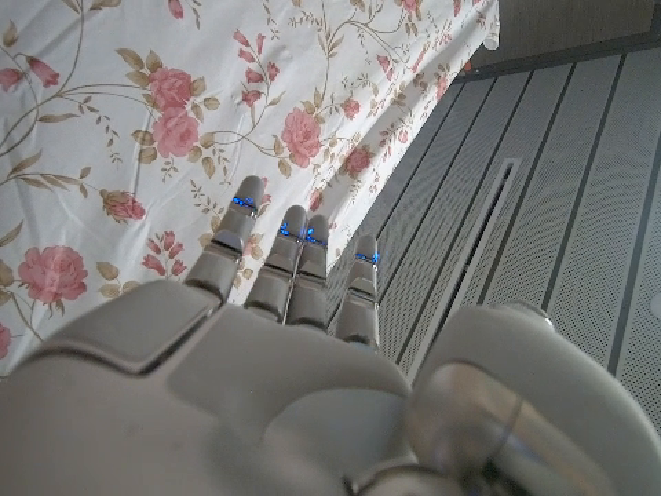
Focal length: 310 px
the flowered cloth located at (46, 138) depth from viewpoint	31.3 centimetres.
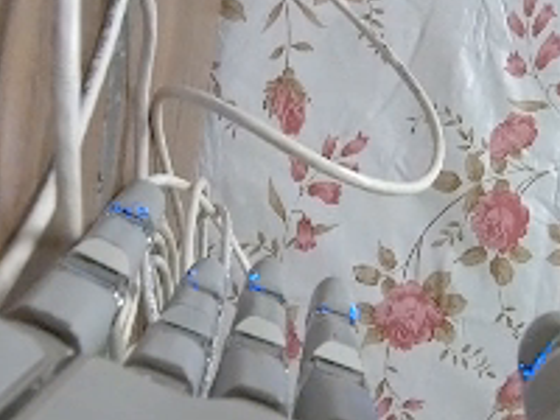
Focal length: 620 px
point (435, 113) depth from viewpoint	51.2 centimetres.
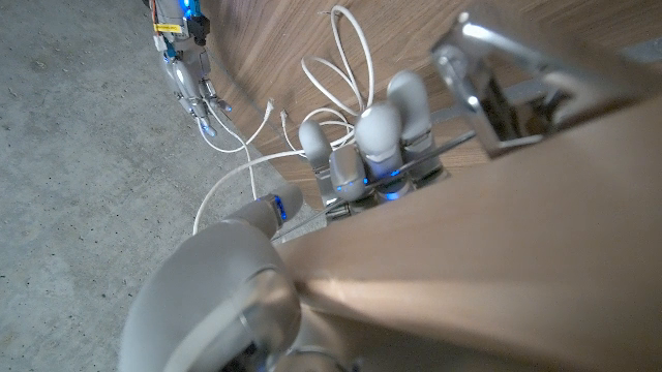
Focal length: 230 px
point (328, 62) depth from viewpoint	38.9 centimetres.
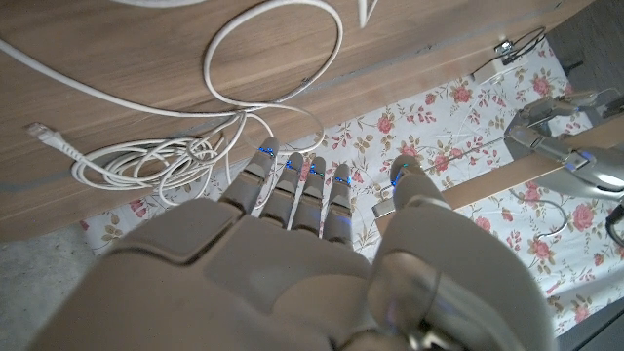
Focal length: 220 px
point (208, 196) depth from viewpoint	59.5 centimetres.
